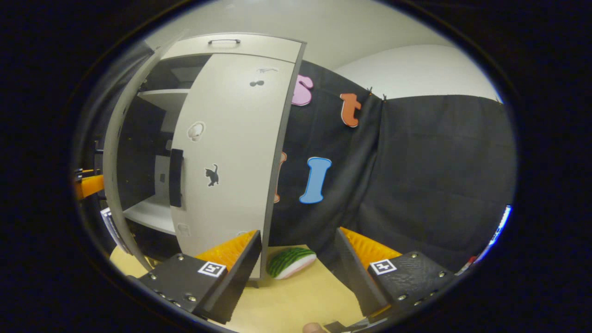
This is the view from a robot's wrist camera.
**Need the farther of pixel x=278, y=237 and the stickered cabinet near x=231, y=152 from the camera. Reply in plain English.**
It's pixel x=278, y=237.

**Need the farther of pixel x=419, y=147 and pixel x=200, y=126 from the camera. Reply in plain English.**
It's pixel x=419, y=147.

**Pixel x=210, y=206 is how far from the stickered cabinet near x=231, y=152? Reply in plain English.**
Straight line: 15.4 cm.

**What's the distance from my viewpoint to pixel x=231, y=94? Reply in plain English.**
I'd estimate 28.3 cm.

